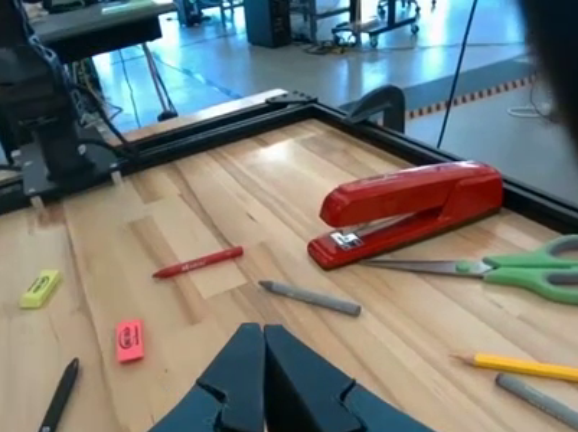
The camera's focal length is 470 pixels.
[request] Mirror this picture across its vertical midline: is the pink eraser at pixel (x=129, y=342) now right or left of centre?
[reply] right
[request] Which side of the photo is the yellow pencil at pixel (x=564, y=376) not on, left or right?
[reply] left
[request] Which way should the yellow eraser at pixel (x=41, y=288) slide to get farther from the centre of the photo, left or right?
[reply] left
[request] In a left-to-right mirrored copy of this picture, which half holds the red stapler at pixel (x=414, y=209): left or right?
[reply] left
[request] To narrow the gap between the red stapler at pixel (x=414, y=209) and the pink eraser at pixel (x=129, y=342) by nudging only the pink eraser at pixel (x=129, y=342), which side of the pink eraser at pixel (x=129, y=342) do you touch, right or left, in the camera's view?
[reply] left
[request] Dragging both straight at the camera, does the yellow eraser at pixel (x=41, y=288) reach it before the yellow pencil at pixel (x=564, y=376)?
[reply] no
